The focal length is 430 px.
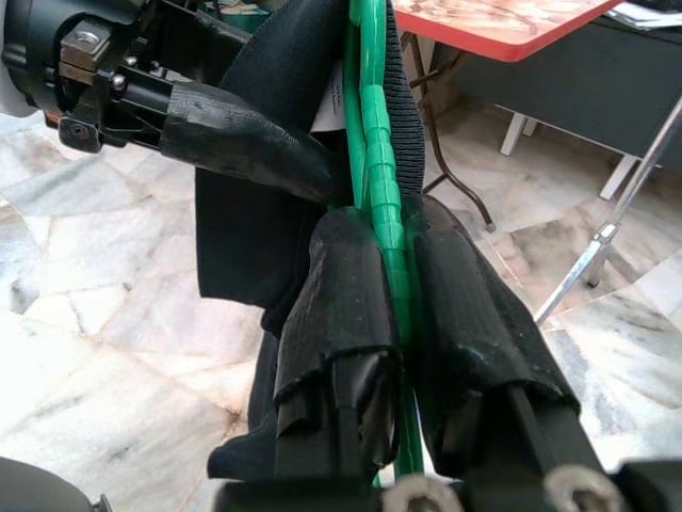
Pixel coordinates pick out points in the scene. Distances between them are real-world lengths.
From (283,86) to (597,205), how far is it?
1630mm

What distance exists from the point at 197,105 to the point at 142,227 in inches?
48.57

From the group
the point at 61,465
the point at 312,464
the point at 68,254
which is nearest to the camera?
the point at 312,464

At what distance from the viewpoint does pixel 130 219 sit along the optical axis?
1.265m

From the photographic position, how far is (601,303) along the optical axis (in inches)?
45.17

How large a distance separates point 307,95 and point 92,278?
1.140 metres

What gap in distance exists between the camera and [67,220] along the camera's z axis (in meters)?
1.241

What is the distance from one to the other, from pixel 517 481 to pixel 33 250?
136.5 centimetres

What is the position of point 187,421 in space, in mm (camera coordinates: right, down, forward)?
(-299, 336, 850)

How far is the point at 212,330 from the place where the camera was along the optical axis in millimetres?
1004

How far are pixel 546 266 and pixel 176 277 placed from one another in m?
1.014

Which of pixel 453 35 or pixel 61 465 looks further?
pixel 61 465

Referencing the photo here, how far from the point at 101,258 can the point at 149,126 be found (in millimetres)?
1163

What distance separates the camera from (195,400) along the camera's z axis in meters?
0.882

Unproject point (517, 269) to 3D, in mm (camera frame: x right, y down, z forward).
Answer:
(500, 54, 1221)

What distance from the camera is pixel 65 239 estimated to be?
3.882 ft

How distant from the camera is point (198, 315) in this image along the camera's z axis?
1.032 meters

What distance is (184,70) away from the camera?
0.189 metres

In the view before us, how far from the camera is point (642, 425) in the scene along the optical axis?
903mm

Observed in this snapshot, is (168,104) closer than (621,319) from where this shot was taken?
Yes

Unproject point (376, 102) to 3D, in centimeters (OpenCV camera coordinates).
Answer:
(0.8, -3.3, 9.6)

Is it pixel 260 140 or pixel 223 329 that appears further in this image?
pixel 223 329

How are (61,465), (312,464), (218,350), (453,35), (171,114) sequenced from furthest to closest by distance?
(218,350) → (61,465) → (453,35) → (171,114) → (312,464)
